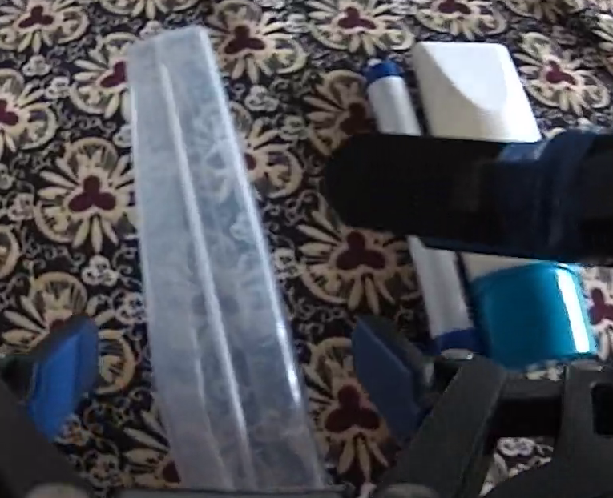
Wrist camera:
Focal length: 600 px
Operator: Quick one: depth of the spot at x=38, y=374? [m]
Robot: 0.099
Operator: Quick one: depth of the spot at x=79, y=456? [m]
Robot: 0.156
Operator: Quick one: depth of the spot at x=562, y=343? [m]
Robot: 0.164
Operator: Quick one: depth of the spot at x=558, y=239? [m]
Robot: 0.078
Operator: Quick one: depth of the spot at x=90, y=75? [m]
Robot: 0.206
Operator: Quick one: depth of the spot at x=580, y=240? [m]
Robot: 0.074
